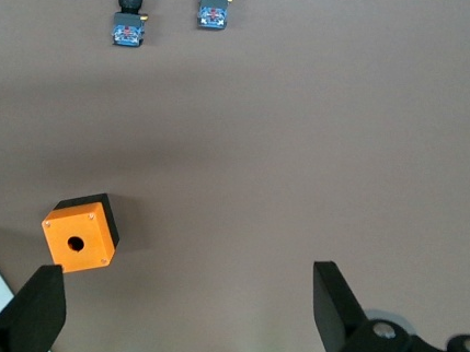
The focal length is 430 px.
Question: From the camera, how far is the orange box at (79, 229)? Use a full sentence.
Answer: The orange box at (79, 229) lies at roughly 54.9 centimeters from the camera.

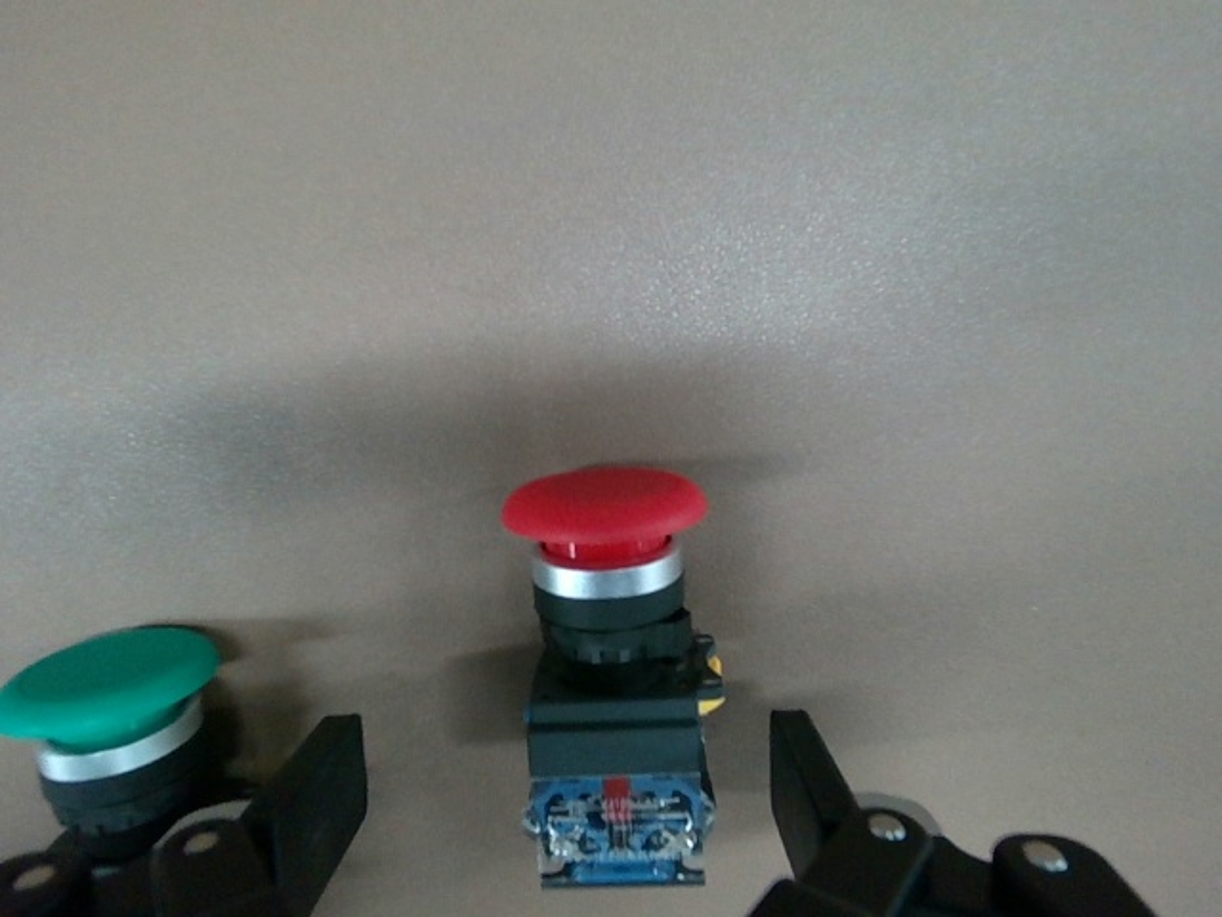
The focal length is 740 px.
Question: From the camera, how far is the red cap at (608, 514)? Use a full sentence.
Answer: The red cap at (608, 514) lies at roughly 14.1 centimeters from the camera.

